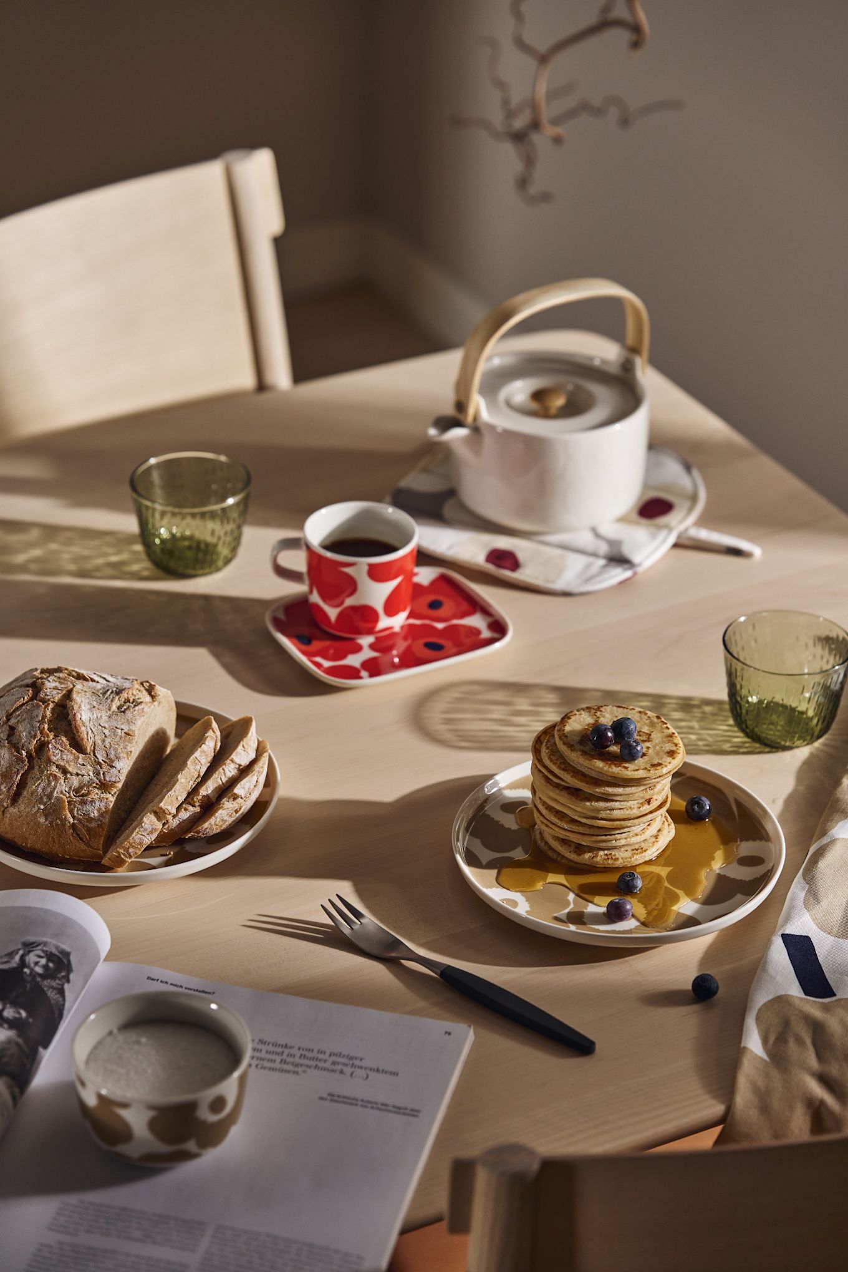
How far are the teapot lid at (557, 392) and the red poppy print square plate at (406, 648) from each other?
0.23 m

Give me the depth of the teapot lid at (557, 392).
1.40 m

Which is the more faraway one, the fork with black handle at (452, 977) or the red poppy print square plate at (406, 648)?
The red poppy print square plate

Estimate the camera's range to the small ceramic bowl with dot pattern at (160, 1075).
1.00 m

Taking the spot at (522, 699) as the closer one, how much farther is the spot at (366, 455)?
0.26 m

